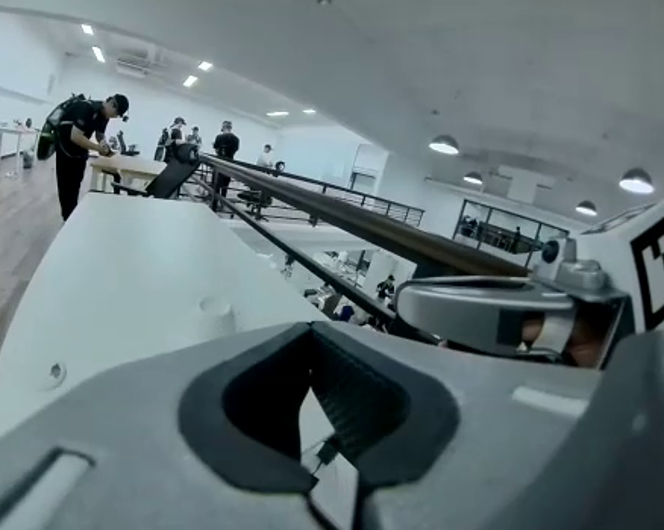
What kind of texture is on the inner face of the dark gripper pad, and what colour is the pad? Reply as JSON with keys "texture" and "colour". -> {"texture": "ridged", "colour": "black"}
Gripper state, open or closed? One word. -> Closed
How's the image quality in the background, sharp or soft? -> Soft and a bit blurry
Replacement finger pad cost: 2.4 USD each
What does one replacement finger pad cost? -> One replacement finger pad costs 2.4 USD.
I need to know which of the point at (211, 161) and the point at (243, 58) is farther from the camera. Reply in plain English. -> The farther one is the point at (243, 58).
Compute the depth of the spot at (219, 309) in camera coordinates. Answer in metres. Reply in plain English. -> 0.31 m from the camera.
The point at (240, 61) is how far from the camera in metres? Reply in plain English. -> Maybe 2.03 m.
